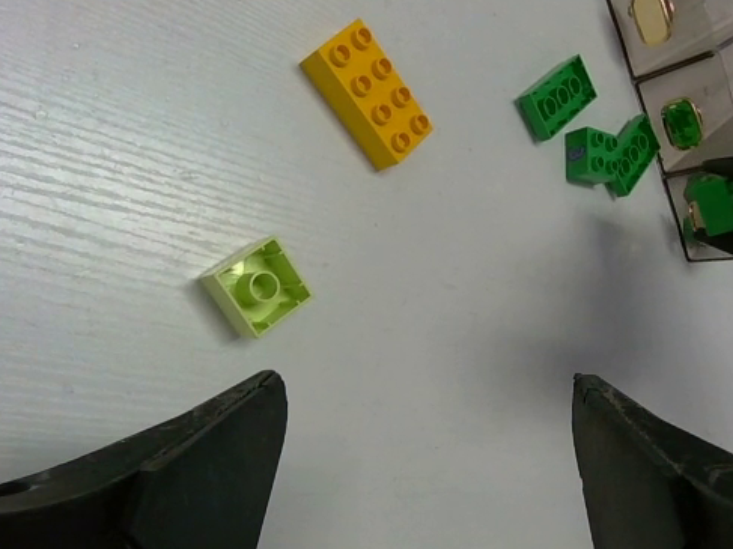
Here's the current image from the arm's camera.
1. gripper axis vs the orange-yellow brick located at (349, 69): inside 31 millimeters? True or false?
false
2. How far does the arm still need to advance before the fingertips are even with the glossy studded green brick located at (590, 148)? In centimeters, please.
25.5
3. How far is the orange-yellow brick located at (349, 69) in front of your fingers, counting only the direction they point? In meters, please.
0.183
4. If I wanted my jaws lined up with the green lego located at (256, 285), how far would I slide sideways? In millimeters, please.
left by 78
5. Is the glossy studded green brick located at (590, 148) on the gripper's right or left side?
right
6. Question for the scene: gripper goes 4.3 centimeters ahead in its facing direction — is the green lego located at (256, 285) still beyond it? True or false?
true
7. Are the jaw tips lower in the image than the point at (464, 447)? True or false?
false
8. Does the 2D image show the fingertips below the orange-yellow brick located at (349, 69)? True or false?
true
